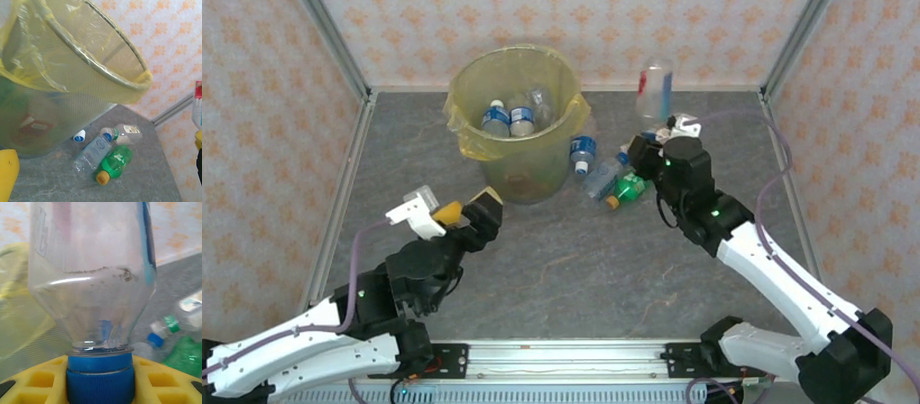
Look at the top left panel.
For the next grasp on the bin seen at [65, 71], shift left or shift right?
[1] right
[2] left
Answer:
2
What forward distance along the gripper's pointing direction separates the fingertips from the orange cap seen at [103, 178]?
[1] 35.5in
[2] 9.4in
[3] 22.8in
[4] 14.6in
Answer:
2
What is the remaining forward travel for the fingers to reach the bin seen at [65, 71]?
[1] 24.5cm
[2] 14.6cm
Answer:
2
